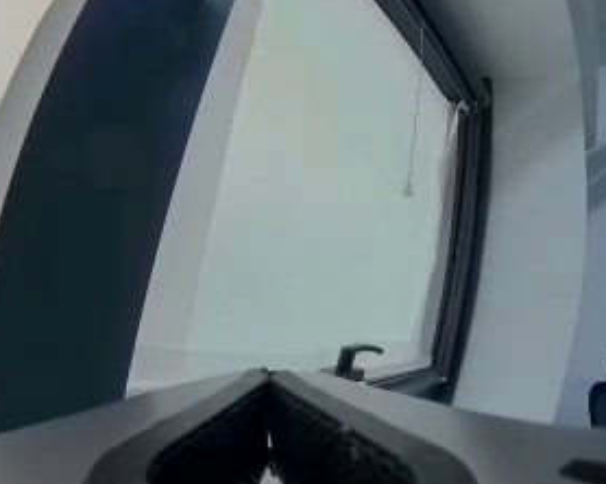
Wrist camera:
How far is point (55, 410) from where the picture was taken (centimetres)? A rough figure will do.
17 centimetres

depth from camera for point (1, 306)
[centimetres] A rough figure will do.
15 centimetres

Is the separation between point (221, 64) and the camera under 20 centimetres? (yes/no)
no

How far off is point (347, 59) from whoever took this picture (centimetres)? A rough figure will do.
52 centimetres

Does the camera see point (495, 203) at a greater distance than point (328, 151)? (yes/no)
yes

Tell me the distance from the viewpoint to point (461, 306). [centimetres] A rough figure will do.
83 centimetres

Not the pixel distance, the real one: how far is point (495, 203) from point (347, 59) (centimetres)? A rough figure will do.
59 centimetres

